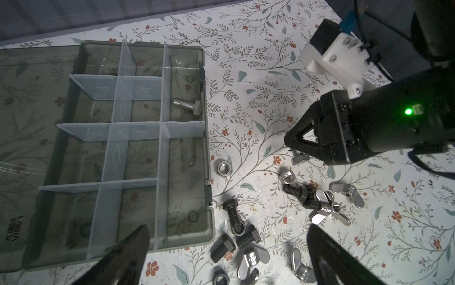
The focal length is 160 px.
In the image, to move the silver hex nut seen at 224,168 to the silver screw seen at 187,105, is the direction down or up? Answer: up
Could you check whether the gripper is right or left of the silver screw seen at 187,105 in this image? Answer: right
